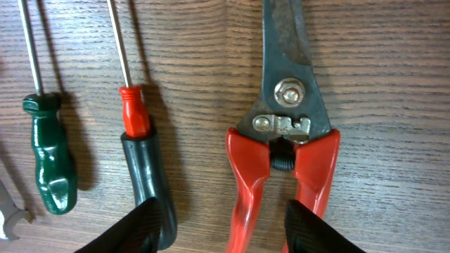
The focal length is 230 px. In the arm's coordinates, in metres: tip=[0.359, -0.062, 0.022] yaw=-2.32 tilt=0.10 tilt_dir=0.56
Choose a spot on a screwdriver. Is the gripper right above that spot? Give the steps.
Screwdriver: pixel (41, 104)
Spot straight below the gripper: (229, 164)
Gap right in the image ≈ -0.093 m
Gap up in the image ≈ 0.035 m
Image right, in the arm's axes = (cos(yaw), sin(yaw)) = (cos(-2.32), sin(-2.32)) = (-0.681, -0.732)
Image up, in the arm's axes = (-sin(yaw), cos(yaw)) = (0.732, -0.681)
Move = gap right × image right + gap up × image up = -0.093 × (-0.681, -0.732) + 0.035 × (0.732, -0.681) = (0.089, 0.044) m
Target = tip + move = (0.359, -0.062) + (0.089, 0.044) = (0.448, -0.018) m
Length of the move = √(0.089² + 0.044²) = 0.099 m
Lined up (within 0.02 m)? 0.099 ≥ 0.02, so no
